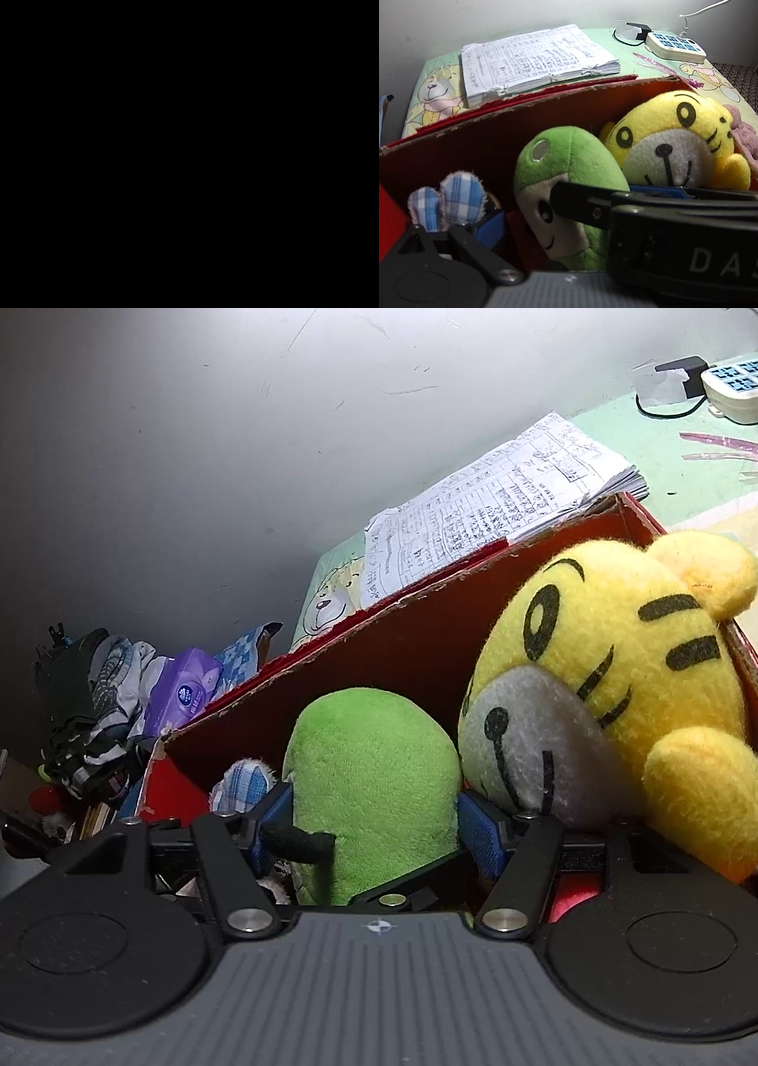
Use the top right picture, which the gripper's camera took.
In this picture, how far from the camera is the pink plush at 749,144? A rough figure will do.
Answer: Estimated at 11 inches.
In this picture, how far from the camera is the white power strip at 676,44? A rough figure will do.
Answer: Estimated at 18 inches.
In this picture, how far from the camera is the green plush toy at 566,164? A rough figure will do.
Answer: Estimated at 5 inches.
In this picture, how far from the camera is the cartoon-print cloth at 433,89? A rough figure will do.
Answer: Estimated at 13 inches.
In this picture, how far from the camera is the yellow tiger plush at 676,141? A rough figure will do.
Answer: Estimated at 5 inches.
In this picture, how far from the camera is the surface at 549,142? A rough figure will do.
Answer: Estimated at 5 inches.
